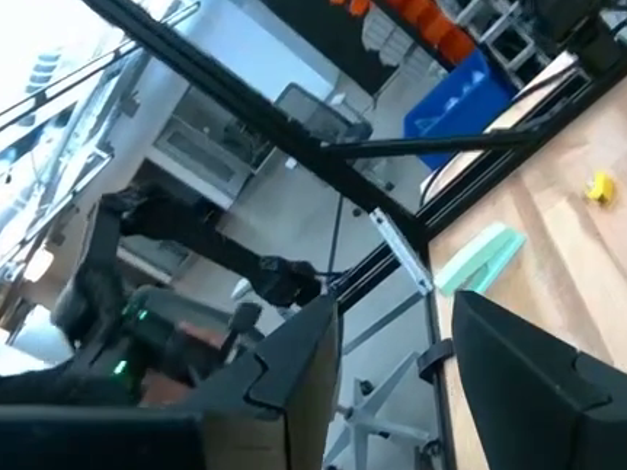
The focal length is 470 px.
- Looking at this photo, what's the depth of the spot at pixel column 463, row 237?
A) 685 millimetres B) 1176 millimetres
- A
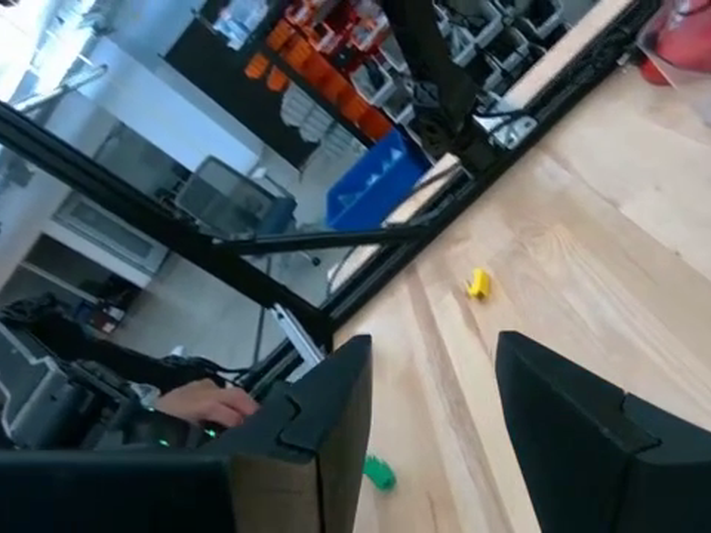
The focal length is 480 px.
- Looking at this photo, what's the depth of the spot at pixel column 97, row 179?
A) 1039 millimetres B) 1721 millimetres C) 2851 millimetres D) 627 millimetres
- D
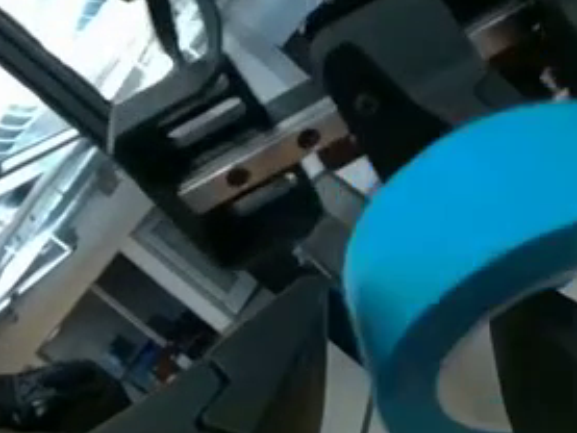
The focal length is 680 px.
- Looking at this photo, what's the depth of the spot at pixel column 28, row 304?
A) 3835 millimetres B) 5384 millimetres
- B
